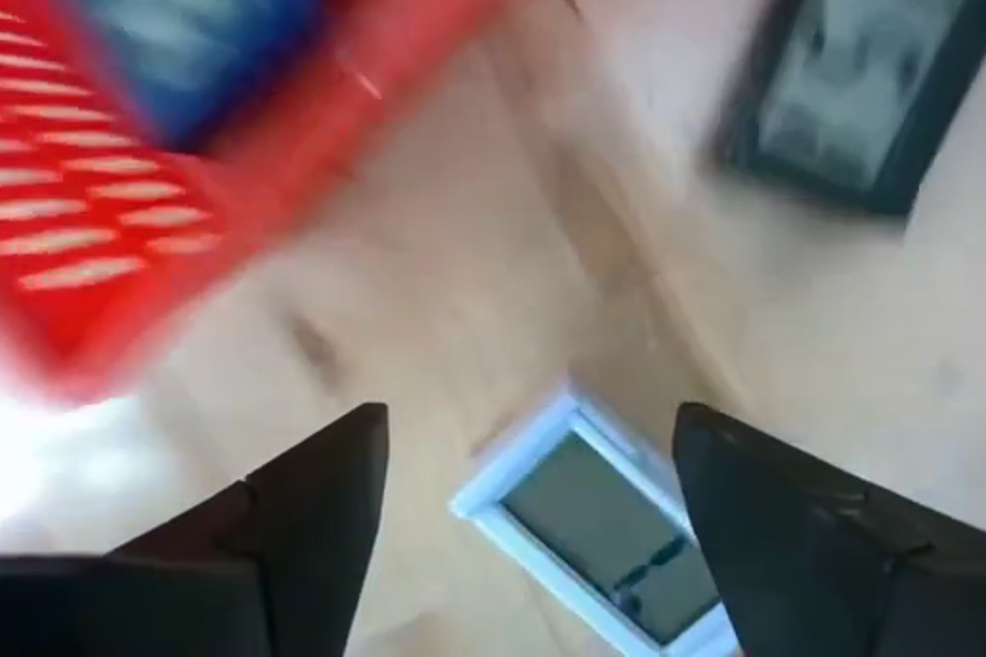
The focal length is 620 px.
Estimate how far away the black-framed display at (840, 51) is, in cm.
10.0
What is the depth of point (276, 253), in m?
0.133
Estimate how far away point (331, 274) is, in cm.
13.2
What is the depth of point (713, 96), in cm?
11.5
